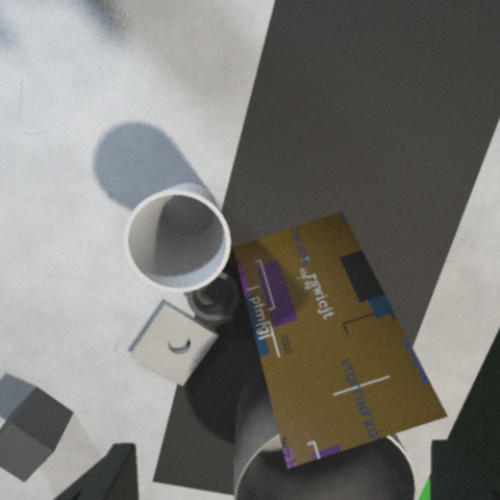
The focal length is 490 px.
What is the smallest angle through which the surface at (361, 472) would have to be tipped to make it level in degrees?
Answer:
87
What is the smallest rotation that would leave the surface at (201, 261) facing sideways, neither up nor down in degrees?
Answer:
6
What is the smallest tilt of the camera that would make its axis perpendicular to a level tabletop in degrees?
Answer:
16
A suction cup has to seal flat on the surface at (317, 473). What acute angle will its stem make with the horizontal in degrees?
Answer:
5
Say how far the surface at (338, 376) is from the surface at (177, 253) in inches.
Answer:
6
